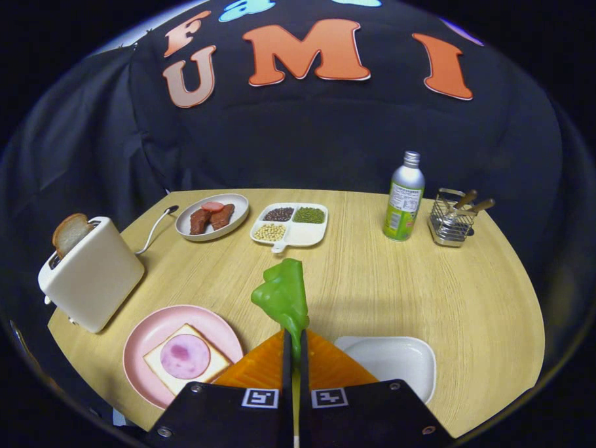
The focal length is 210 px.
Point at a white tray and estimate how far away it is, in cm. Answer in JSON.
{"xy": [304, 233], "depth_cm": 43.8}
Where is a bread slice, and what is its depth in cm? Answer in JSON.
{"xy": [219, 363], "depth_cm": 21.5}
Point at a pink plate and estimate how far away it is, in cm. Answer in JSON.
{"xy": [161, 323], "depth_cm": 26.4}
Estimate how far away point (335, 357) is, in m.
0.10
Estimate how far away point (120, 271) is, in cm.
30.9
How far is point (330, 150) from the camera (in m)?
0.61
